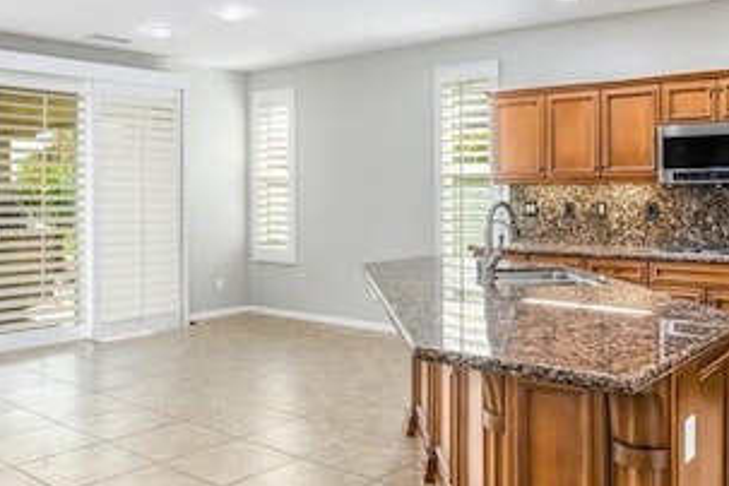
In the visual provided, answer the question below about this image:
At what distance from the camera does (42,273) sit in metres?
6.81

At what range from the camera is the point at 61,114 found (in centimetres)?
690

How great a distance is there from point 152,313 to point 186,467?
4.00 meters

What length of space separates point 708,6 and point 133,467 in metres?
4.82

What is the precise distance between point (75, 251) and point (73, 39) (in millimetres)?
1918

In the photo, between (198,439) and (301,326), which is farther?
(301,326)

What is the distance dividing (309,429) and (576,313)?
7.35ft

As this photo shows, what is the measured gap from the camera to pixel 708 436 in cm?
217

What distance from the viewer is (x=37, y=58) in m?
6.56

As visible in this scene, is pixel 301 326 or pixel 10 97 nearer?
pixel 10 97

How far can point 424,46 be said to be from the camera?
694cm

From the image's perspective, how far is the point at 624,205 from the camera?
18.9 ft

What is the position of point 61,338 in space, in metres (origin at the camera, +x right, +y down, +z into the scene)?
(-2.72, 0.85, 6.99)

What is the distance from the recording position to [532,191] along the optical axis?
6230 millimetres

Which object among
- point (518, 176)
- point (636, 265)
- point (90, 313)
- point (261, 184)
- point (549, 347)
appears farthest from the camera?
point (261, 184)

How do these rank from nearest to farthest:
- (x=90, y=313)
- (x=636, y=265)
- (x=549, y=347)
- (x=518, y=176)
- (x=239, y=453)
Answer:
(x=549, y=347) < (x=239, y=453) < (x=636, y=265) < (x=518, y=176) < (x=90, y=313)

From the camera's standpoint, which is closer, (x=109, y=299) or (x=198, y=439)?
(x=198, y=439)

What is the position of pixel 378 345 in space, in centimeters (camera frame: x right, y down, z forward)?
(14, 90, 676)

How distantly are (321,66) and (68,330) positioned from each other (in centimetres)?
354

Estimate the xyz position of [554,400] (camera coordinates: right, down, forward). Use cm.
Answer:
(51, 42, 202)

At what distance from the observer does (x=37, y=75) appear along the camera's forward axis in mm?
6681

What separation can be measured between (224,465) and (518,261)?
2.81 m

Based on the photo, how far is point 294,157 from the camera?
320 inches
